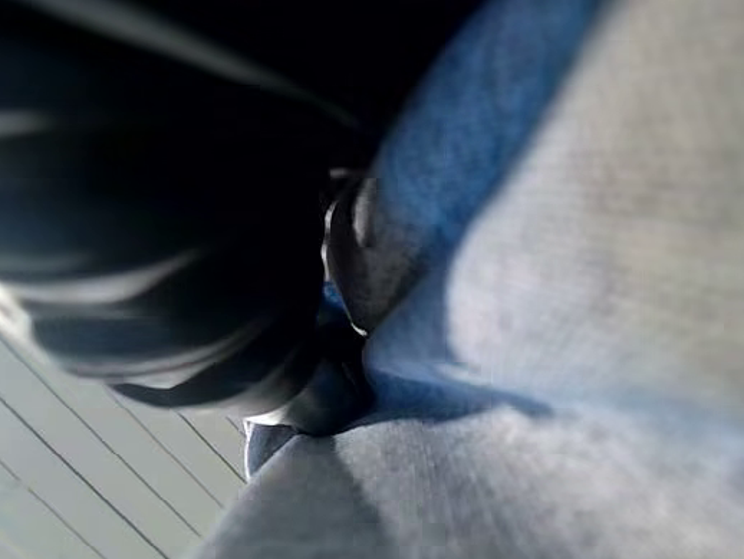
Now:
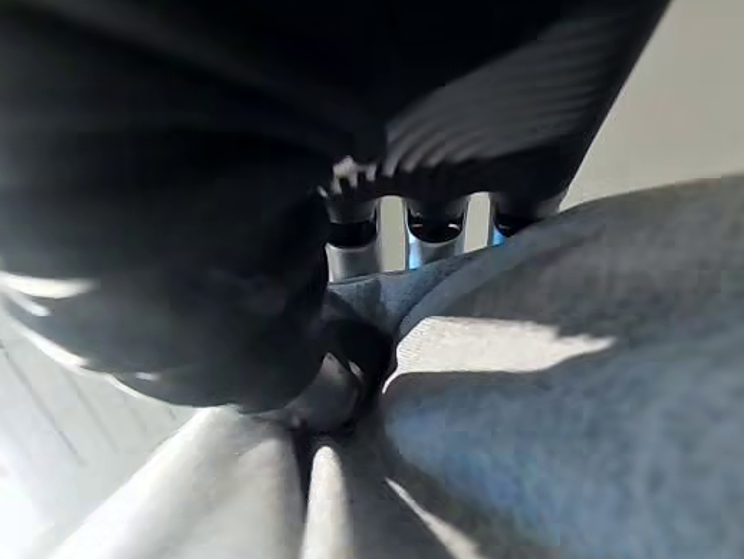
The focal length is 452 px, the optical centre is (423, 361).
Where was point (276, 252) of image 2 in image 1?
on the gripper
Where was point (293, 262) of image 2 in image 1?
on the gripper
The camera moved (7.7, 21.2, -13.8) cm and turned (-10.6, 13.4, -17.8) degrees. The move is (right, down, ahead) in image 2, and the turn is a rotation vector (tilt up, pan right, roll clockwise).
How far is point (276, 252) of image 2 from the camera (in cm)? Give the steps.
In image 1: it moves with the camera, so can't triangulate
Depth ≈ 6.5 cm
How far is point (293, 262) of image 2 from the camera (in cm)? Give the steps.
In image 1: it moves with the camera, so can't triangulate
Depth ≈ 6.8 cm
